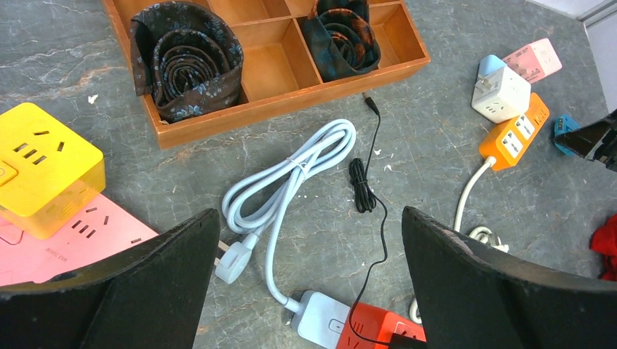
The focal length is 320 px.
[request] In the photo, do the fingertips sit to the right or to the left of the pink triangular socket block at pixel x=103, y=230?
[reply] Right
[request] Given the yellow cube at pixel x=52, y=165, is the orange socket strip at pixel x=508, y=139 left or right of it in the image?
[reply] Right
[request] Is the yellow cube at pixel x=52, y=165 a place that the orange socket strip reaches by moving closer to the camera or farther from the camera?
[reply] Closer
